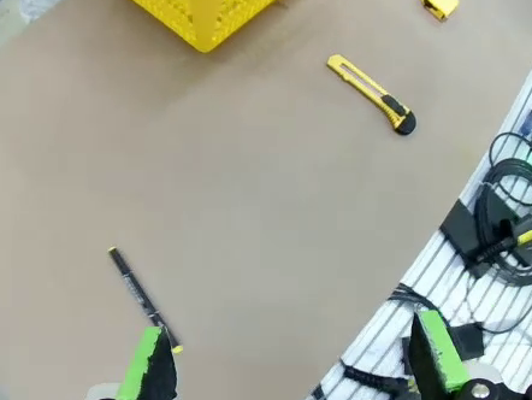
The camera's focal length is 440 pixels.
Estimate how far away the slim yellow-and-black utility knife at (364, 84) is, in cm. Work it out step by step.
Real size ≈ 14.2 cm
Endpoints: (335, 56), (413, 130)
Size in the image = √((413 − 335)² + (130 − 56)²) = 108 px
Depth = focal length × real size / size in the image = 440 × 14.2 / 108 = 57.9 cm
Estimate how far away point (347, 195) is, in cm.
51.4
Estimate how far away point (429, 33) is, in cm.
60.4
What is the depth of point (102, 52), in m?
0.525
